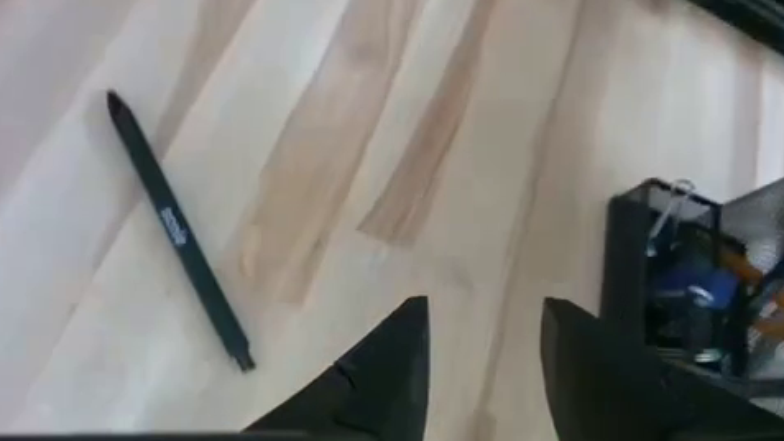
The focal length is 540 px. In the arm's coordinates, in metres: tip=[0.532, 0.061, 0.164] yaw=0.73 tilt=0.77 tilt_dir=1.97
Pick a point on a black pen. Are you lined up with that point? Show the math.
Black pen: pixel (156, 186)
Going straight down, the gripper lands at: (367, 385)
Gap right in the image ~ -0.103 m
Gap up in the image ~ 0.084 m
Image right, in the arm's axes = (cos(yaw), sin(yaw)) = (cos(0.73), sin(0.73)) = (0.745, 0.667)
Image up, in the arm's axes = (-sin(yaw), cos(yaw)) = (-0.667, 0.745)
Move = gap right * image right + gap up * image up = -0.103 * (0.745, 0.667) + 0.084 * (-0.667, 0.745) = (-0.133, -0.006) m
Target = tip + move = (0.532, 0.061) + (-0.133, -0.006) = (0.399, 0.055) m
Length of the move = sqrt((-0.133)**2 + (-0.006)**2) = 0.133 m
Lined up (within 0.02 m)? 0.133 >= 0.02, so no
